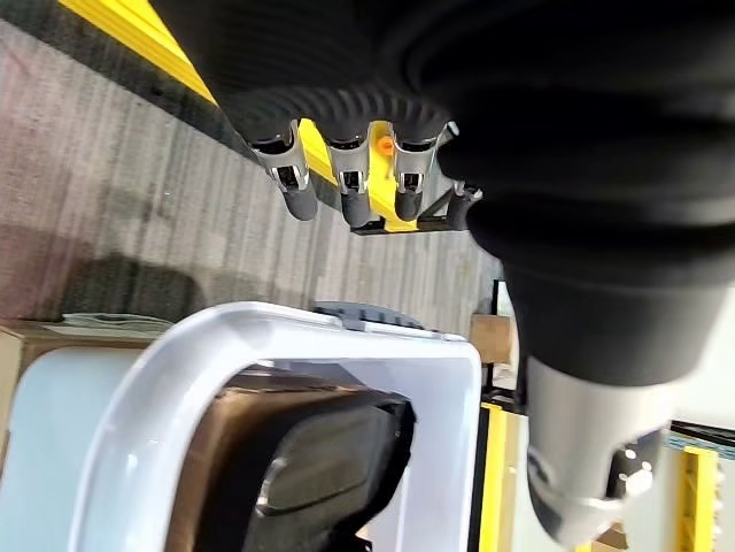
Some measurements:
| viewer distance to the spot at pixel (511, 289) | 68 mm |
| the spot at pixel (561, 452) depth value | 75 mm |
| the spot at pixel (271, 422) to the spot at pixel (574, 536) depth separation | 121 mm |
